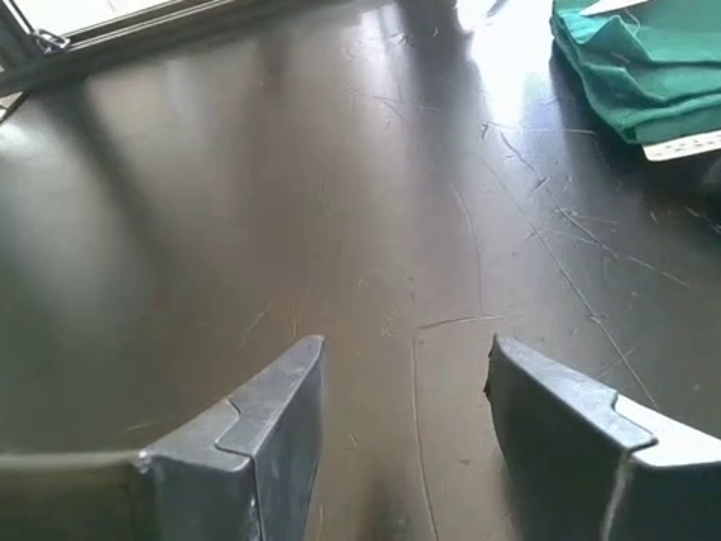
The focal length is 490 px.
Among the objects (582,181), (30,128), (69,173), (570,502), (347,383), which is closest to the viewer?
(570,502)

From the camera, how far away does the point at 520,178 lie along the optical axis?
188mm

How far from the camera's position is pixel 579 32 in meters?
0.208

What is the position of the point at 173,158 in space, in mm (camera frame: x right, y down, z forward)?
(-103, -62, 272)

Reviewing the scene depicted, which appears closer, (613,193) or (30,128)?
(613,193)

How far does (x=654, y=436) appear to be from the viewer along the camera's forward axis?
6.1cm

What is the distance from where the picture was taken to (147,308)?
0.620 ft

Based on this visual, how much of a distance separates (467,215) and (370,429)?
0.088m

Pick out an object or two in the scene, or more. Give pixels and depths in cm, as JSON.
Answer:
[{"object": "black table mat", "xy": [251, 226], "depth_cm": 20.9}, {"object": "dark teal-green folded cloth", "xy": [670, 68], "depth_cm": 18.0}, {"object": "small white tag", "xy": [694, 143], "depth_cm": 16.2}]

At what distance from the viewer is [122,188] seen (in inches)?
10.34

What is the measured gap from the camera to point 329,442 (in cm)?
13.2

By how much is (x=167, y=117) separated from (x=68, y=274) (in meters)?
0.138

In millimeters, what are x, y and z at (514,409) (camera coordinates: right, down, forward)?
(28, 25, 88)

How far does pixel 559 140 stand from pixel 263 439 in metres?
0.181

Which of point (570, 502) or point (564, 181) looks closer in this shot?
point (570, 502)

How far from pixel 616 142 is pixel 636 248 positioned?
0.059m

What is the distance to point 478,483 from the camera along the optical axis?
0.379 feet

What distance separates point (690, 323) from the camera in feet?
0.426
